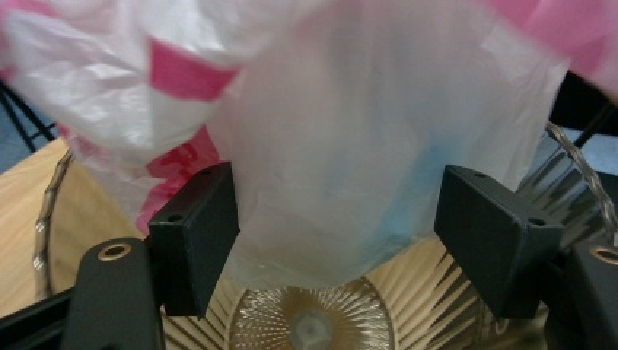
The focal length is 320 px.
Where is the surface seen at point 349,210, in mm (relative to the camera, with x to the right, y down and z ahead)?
(18, 16, 140)

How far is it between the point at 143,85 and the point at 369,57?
6.2 cm

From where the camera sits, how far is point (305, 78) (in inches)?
3.58

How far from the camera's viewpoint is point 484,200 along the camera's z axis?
8.4cm

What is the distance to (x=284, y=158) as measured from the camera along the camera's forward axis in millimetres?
121

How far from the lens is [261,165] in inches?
4.42

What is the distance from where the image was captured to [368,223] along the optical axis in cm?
14.6

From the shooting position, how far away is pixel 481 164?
0.412 feet

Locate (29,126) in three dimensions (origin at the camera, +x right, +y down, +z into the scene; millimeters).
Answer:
(-913, -159, 1029)

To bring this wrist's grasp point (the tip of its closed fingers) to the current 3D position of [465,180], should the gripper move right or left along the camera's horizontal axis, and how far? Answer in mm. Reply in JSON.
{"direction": "right", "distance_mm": 36}

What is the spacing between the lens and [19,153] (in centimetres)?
128.2

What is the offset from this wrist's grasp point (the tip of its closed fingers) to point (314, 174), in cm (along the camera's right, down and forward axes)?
(-0.8, -0.7, 0.2)

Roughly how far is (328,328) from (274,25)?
11.97 inches

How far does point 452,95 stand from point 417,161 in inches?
1.10

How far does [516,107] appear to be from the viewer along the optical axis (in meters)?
0.107

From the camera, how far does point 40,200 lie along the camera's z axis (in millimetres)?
416

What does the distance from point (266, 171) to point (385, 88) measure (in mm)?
50

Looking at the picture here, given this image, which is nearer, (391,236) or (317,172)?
(317,172)

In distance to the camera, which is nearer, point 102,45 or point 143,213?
point 102,45

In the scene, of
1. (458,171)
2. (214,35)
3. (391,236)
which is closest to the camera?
(214,35)

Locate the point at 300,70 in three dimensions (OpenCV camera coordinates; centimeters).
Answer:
(-0.2, -2.9, 9.0)

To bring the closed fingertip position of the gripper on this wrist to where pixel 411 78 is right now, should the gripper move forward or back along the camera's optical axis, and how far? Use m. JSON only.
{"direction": "back", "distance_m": 0.019}

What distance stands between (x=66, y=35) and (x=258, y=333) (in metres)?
0.301

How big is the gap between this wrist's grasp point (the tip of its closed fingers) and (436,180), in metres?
0.044

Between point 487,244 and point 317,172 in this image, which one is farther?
point 317,172

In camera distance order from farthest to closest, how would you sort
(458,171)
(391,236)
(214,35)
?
(391,236), (458,171), (214,35)
